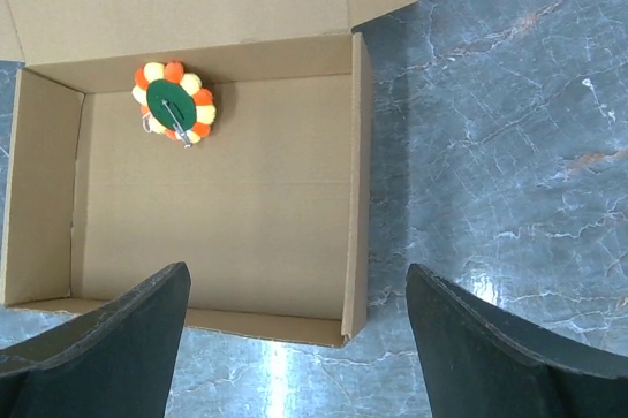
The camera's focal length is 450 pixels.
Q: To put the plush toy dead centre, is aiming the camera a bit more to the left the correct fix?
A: yes
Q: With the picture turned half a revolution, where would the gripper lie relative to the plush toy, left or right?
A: left
